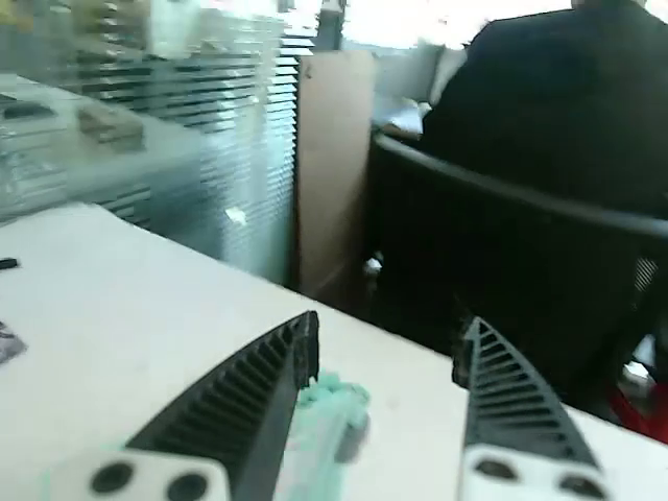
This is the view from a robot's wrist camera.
The distance between the lens and the surface at 47,125 is 77.0 cm.
The estimated distance from the surface at 205,146 to the surface at 593,433 is 93.6 cm.
From the lens, the surface at 22,248 is about 65.1 cm away.
The distance between the lens and the surface at 205,146 is 108.5 cm.
